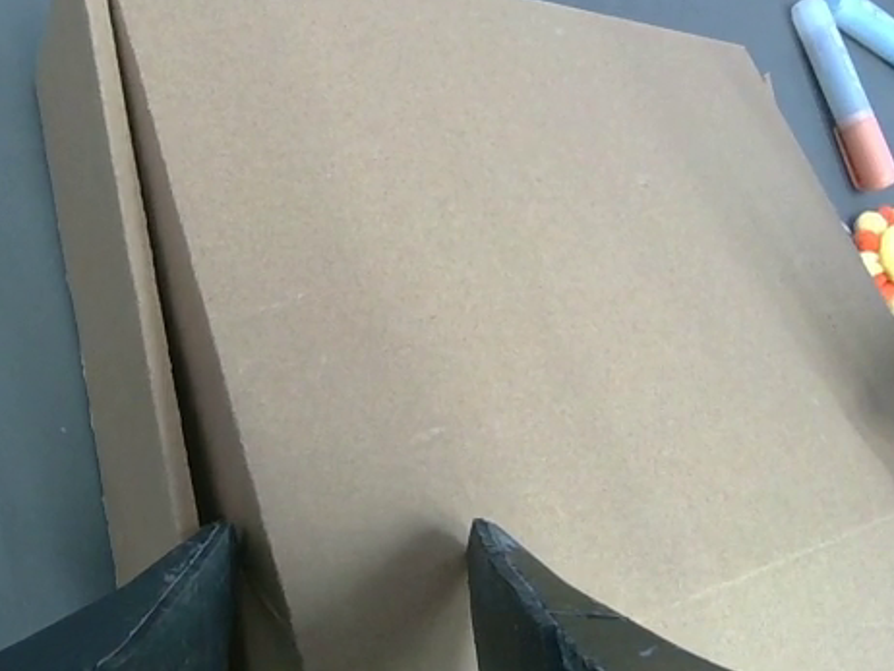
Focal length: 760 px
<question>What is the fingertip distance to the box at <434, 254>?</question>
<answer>2.9 inches.</answer>
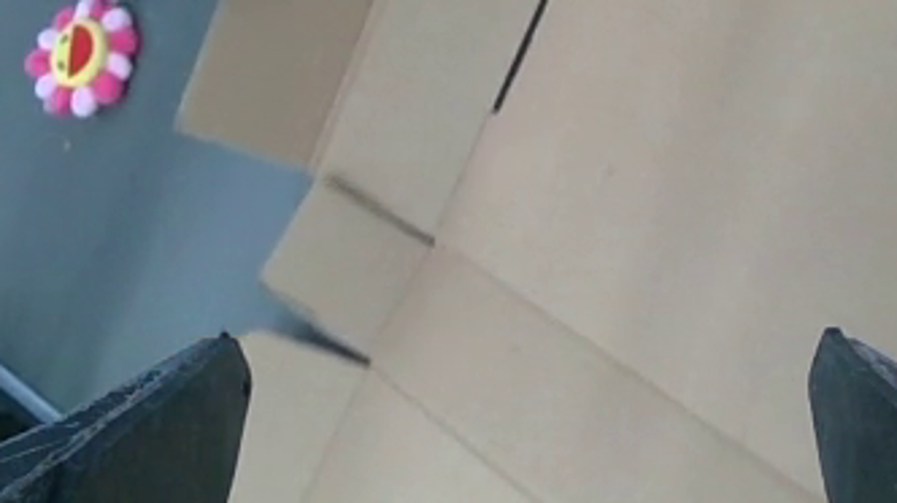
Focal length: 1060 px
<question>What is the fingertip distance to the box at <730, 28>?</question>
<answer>10.7 inches.</answer>
